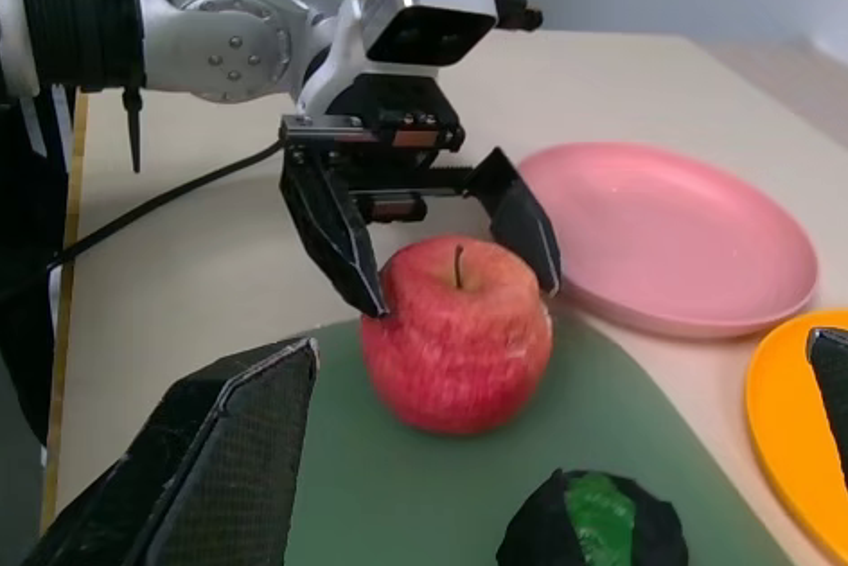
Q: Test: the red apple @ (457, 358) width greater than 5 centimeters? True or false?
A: True
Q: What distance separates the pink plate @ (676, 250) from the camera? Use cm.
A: 45.2 centimeters
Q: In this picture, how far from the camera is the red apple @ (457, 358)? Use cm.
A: 25.6 centimeters
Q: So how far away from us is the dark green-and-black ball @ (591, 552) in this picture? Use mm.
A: 209 millimeters
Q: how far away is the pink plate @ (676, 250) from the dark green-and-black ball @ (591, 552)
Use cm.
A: 28.1 centimeters
